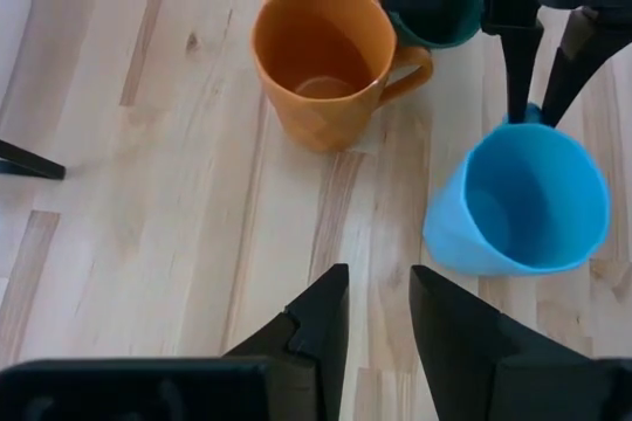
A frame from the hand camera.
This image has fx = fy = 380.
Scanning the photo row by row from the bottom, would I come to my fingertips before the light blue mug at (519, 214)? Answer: Yes
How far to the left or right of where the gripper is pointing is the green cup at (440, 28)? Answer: Right: 2.0 inches
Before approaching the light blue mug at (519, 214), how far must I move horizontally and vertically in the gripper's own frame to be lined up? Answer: Right: 4.6 inches / down: 1.6 inches
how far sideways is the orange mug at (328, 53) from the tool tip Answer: Left: 1.0 inches
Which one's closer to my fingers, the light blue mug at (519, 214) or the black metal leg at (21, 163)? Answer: The light blue mug
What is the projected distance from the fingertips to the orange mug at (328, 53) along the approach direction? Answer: About 8.7 inches
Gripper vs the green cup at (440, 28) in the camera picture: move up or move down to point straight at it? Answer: Up
